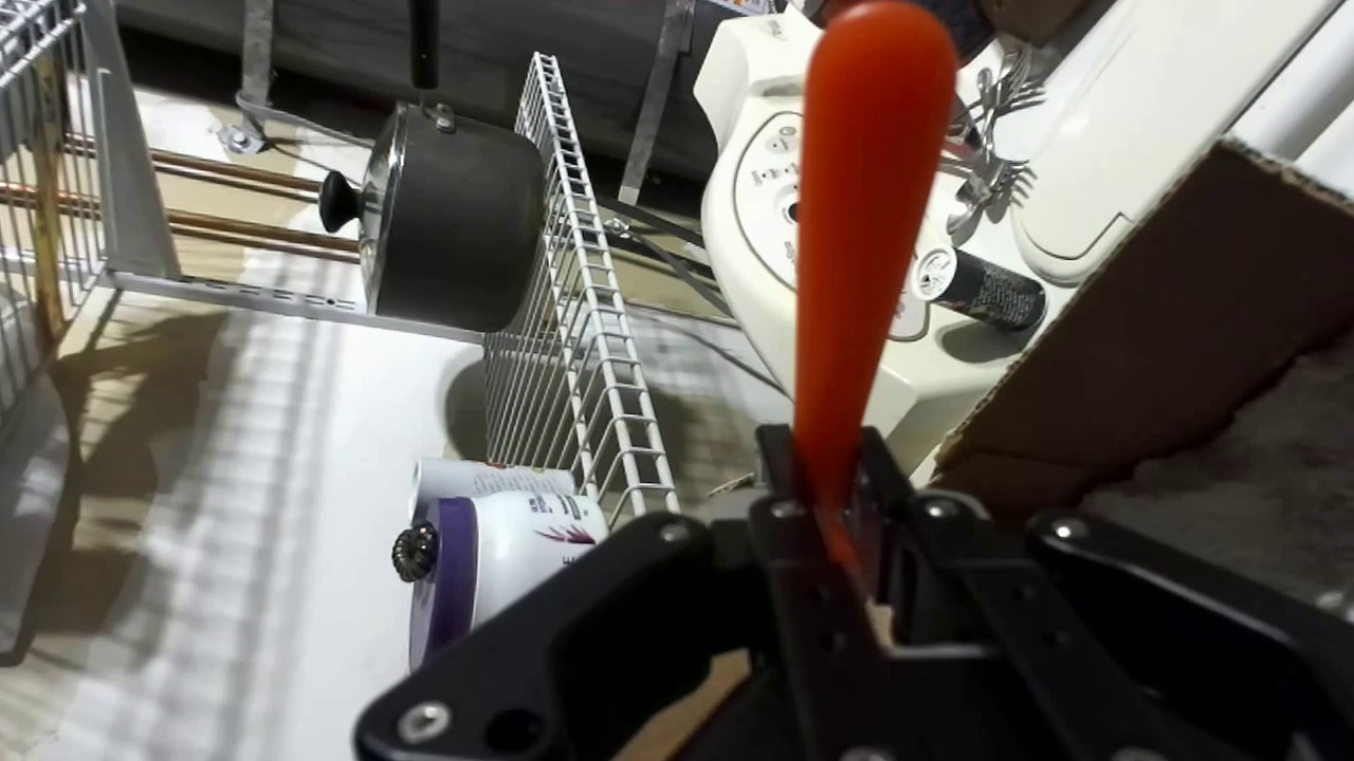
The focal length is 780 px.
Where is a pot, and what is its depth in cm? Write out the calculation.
Location: (444, 207)
Edges: (320, 190), (539, 234)
Size in the image = sqrt((539 - 320)^2 + (234 - 190)^2) = 223 px
Physical size: about 19.1 cm
Distance from the camera = focal length * physical size / size in the image = 780 * 19.1 / 223 = 66.8 cm
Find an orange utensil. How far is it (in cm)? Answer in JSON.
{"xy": [881, 67], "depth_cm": 9.0}
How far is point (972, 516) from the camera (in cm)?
12.8
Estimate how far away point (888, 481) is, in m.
0.14
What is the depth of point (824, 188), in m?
0.10
